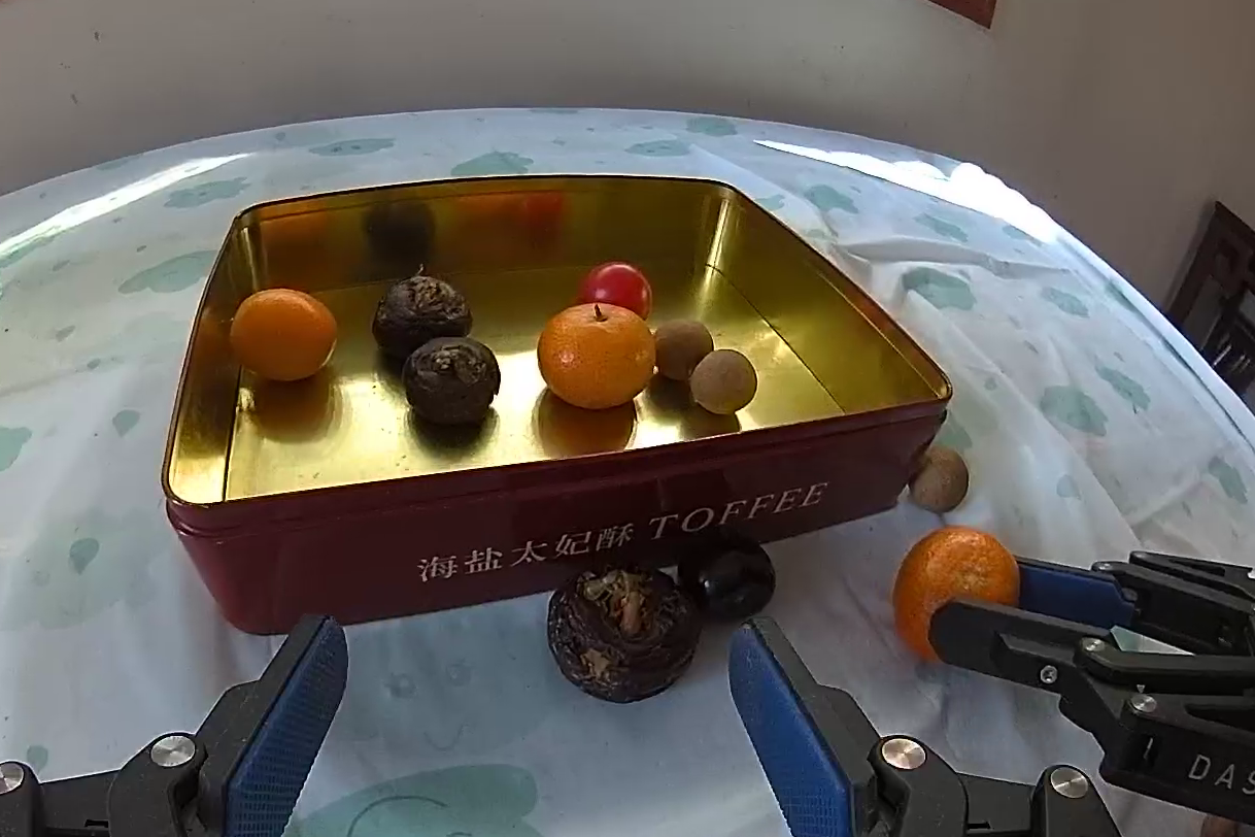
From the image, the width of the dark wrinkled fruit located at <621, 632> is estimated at 3.7 cm.
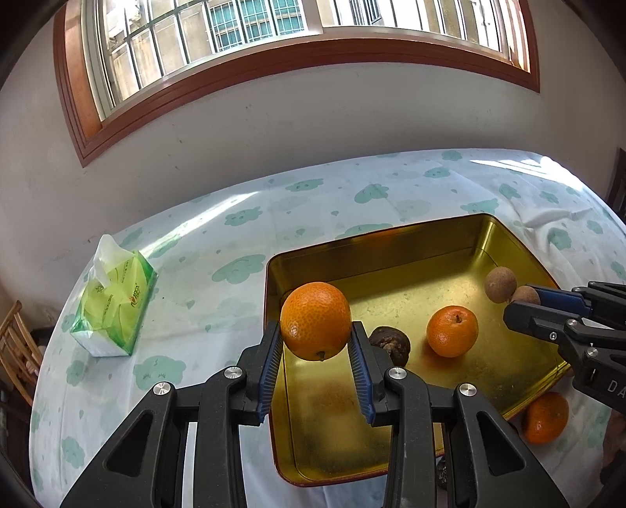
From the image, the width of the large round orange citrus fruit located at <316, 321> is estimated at 3.3 cm.
